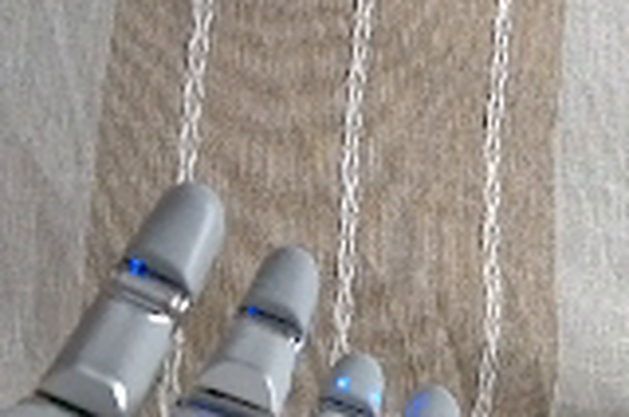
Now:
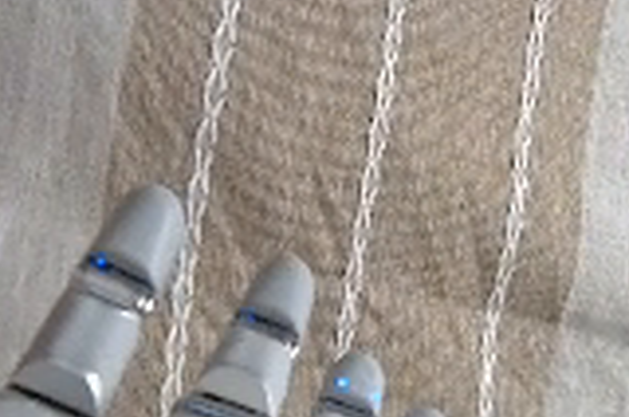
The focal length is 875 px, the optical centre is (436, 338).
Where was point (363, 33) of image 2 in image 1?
[321, 162]
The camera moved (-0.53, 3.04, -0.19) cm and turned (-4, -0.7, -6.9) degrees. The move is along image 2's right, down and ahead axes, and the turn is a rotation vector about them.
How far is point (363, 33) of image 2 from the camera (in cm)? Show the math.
Same point in image 1: (321, 162)
Lens distortion: small, but non-square pixels can throw off triangulation
Depth ≈ 58.7 cm
